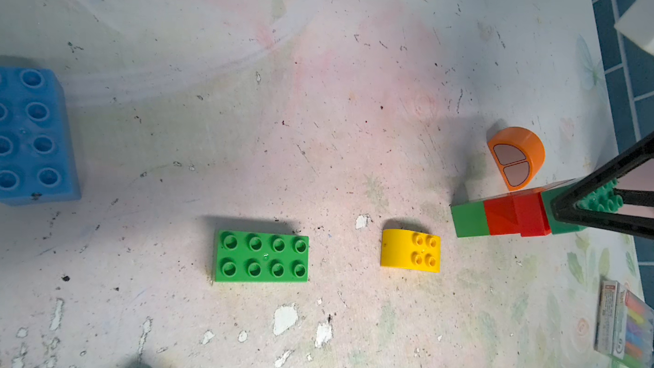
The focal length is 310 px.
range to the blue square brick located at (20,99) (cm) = 16.0
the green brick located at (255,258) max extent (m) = 0.062
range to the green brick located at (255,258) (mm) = 210
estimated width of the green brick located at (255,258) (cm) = 3.1
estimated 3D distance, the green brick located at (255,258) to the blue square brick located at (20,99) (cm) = 14.4
